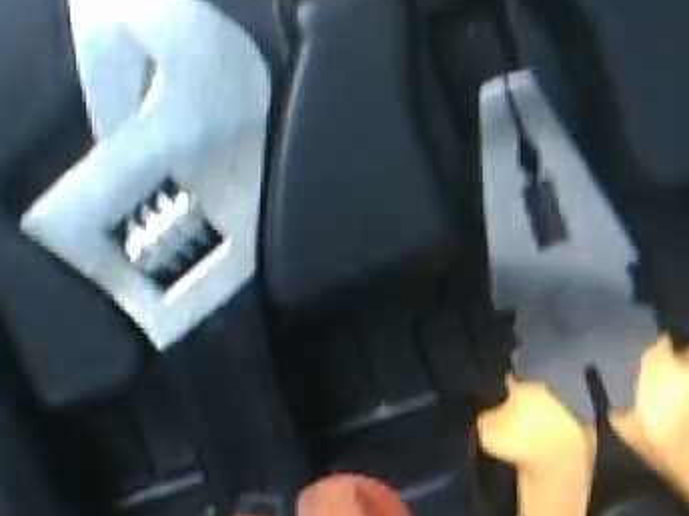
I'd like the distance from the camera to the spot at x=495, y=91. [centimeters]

About 17 centimeters

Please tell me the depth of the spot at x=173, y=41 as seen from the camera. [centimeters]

About 16 centimeters

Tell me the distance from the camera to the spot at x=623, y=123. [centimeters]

About 16 centimeters

